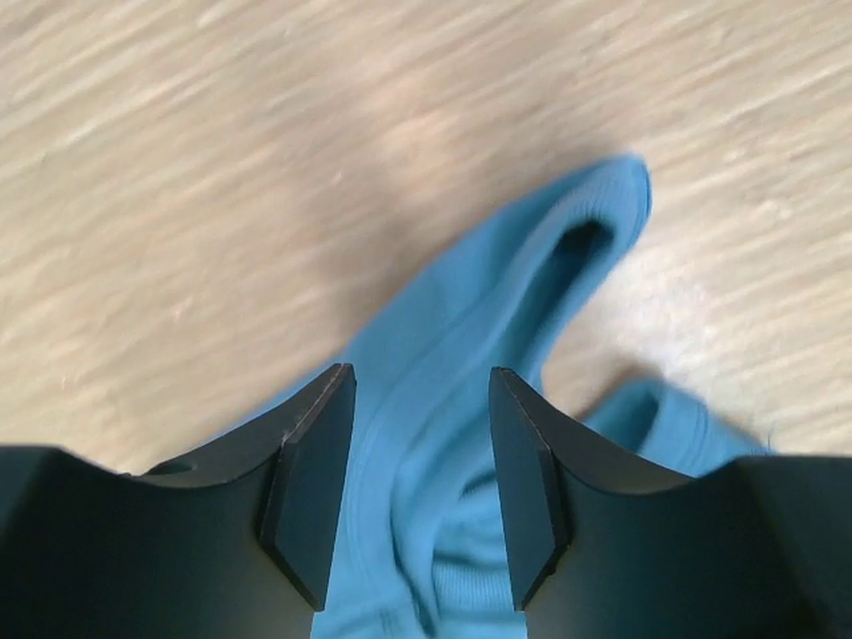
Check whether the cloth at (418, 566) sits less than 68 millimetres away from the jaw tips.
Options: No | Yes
No
